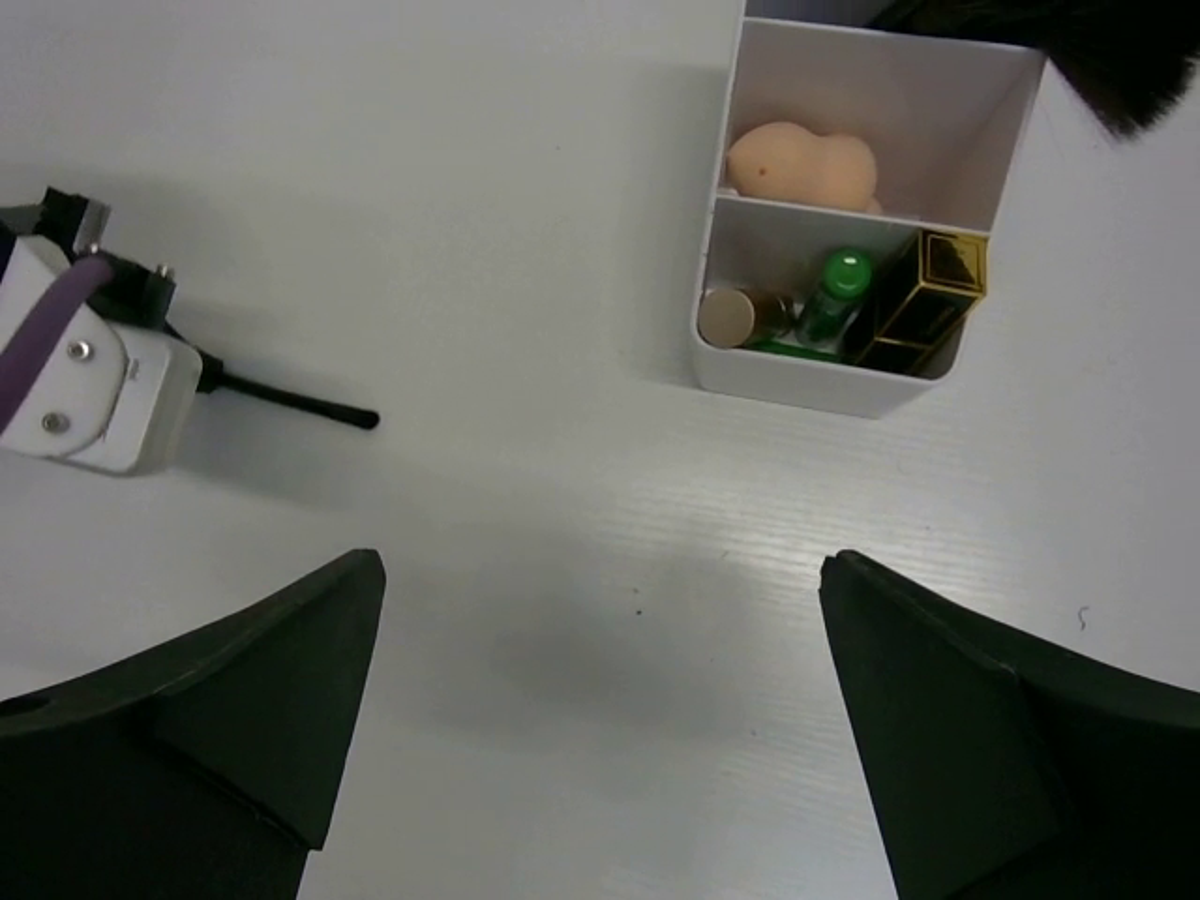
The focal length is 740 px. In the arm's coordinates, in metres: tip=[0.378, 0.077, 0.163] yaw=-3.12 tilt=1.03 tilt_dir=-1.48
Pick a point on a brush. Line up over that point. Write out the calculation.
Brush: pixel (1127, 55)
Spot straight below the gripper: (653, 574)
Gap right in the image ≈ 0.139 m
Gap up in the image ≈ 0.137 m
Image right, in the arm's axes = (cos(yaw), sin(yaw)) = (cos(-3.12), sin(-3.12)) = (-1.000, -0.022)
Image up, in the arm's axes = (-sin(yaw), cos(yaw)) = (0.022, -1.000)
Move = gap right × image right + gap up × image up = 0.139 × (-1.000, -0.022) + 0.137 × (0.022, -1.000) = (-0.136, -0.140) m
Target = tip + move = (0.378, 0.077) + (-0.136, -0.140) = (0.242, -0.063) m
Distance to move = √((-0.136)² + (-0.140)²) = 0.195 m
Already lined up (within 0.02 m)? 0.195 ≥ 0.02, so no
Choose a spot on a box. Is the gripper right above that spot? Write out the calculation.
Box: pixel (940, 107)
Spot straight below the gripper: (653, 574)
Gap right in the image ≈ 0.108 m
Gap up in the image ≈ 0.160 m
Image right, in the arm's axes = (cos(yaw), sin(yaw)) = (cos(-3.12), sin(-3.12)) = (-1.000, -0.022)
Image up, in the arm's axes = (-sin(yaw), cos(yaw)) = (0.022, -1.000)
Move = gap right × image right + gap up × image up = 0.108 × (-1.000, -0.022) + 0.160 × (0.022, -1.000) = (-0.104, -0.162) m
Target = tip + move = (0.378, 0.077) + (-0.104, -0.162) = (0.274, -0.085) m
Distance to move = √((-0.104)² + (-0.162)²) = 0.193 m
Lined up (within 0.02 m)? 0.193 ≥ 0.02, so no
